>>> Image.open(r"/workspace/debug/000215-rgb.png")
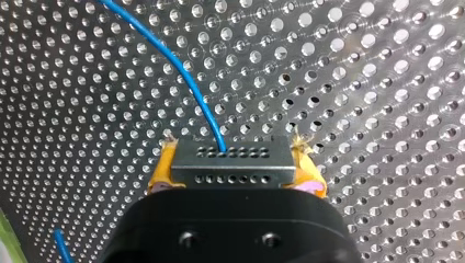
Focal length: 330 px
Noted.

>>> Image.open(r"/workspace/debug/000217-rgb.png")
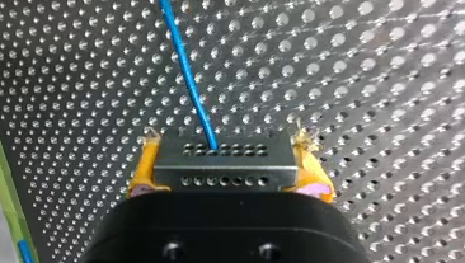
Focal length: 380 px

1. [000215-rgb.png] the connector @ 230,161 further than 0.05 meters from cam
yes
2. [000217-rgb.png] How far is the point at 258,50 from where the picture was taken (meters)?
0.310 meters
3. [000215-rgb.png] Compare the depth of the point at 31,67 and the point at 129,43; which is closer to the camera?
the point at 129,43
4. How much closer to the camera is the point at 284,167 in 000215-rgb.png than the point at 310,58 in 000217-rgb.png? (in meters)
0.188 meters
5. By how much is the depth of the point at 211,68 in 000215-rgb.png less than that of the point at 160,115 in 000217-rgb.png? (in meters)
0.100 meters
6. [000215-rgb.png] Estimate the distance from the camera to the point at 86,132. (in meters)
0.352 meters
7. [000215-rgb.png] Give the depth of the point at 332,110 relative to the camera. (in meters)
0.250 meters
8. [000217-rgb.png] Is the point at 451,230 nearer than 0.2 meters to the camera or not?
no
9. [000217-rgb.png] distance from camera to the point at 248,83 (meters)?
0.323 meters
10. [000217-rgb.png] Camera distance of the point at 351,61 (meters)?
0.288 meters
